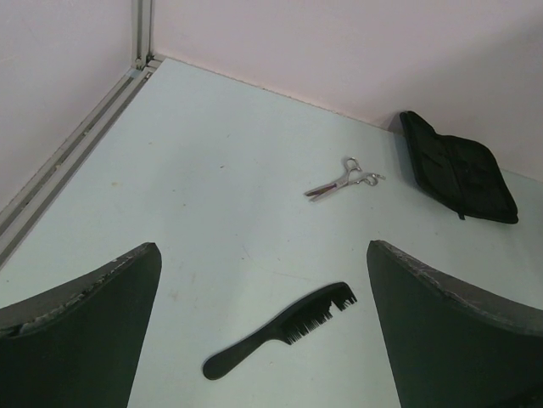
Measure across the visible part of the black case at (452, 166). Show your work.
Actual size ≈ 24.3 cm
Opposite edges: (404, 131), (517, 215)
Apparent size = √((517 - 404)² + (215 - 131)²) = 141 px
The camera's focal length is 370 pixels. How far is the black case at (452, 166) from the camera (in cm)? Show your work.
Depth = focal length · actual size / apparent size = 370 · 24.3 / 141 = 63.8 cm
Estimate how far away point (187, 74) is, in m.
0.675
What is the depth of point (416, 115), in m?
0.716
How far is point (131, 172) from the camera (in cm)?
48.6
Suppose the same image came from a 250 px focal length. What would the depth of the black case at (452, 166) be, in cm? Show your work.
Depth = focal length · actual size / apparent size = 250 · 24.3 / 141 = 43.1 cm
